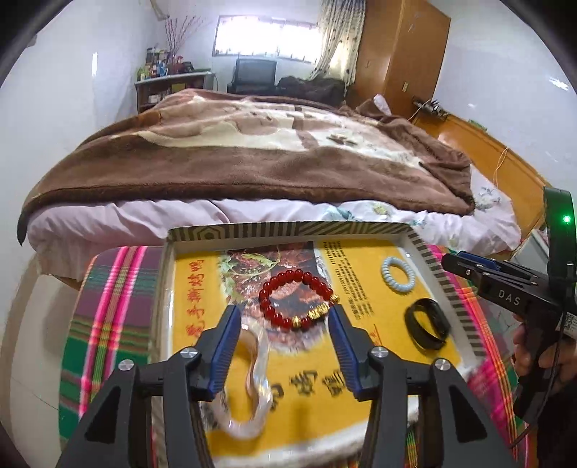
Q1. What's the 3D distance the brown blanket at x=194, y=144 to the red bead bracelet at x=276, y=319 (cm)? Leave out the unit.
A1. 56.6

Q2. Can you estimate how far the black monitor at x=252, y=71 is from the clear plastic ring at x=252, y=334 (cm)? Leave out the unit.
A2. 250.9

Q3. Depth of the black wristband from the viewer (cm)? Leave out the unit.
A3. 20.5

